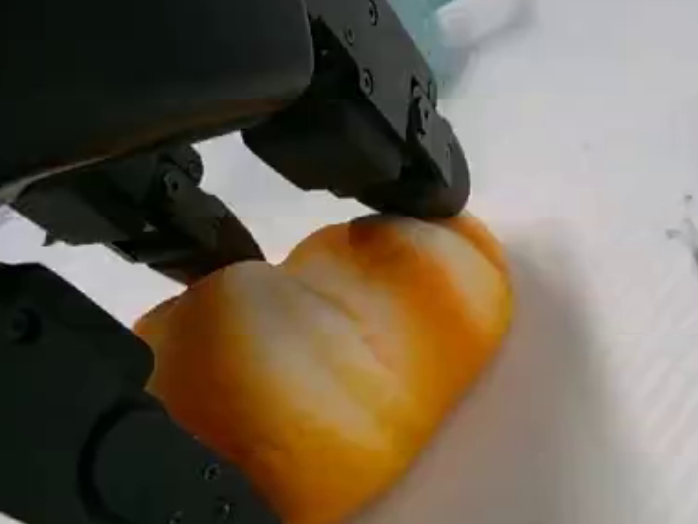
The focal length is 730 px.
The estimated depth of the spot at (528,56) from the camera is 290 millimeters.
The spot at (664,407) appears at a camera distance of 144 millimeters.
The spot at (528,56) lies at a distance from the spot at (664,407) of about 183 millimeters.
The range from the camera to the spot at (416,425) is 150 millimeters.
